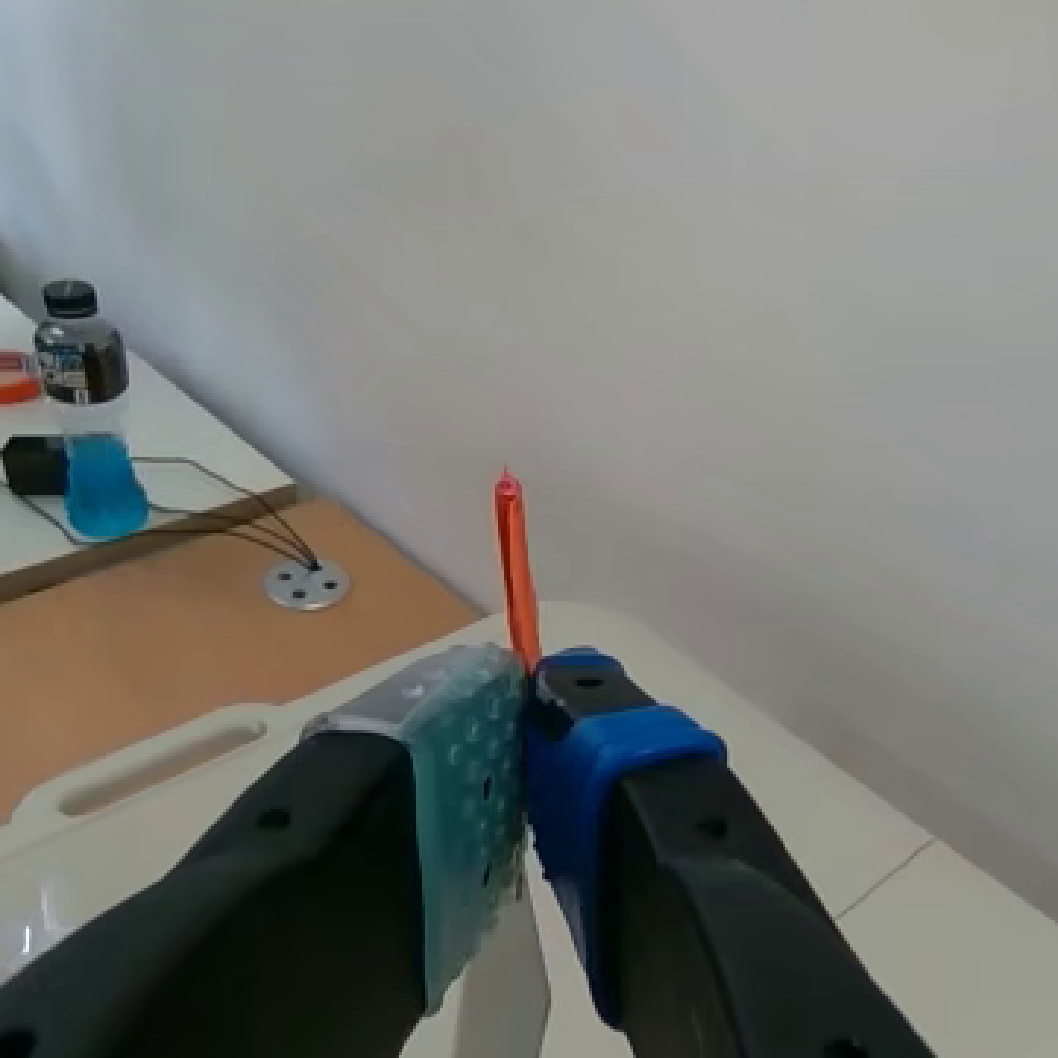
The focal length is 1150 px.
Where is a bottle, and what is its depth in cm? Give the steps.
Position in the image: (77, 347)
Endpoints: (66, 279), (117, 535)
Span in the image = √((117 - 66)² + (535 - 279)²) = 261 px
Actual span ≈ 22.8 cm
Distance = focal length × actual span / span in the image = 1150 × 22.8 / 261 = 100.5 cm
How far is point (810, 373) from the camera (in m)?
0.70
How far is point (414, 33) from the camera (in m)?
0.83
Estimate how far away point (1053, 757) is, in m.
0.68
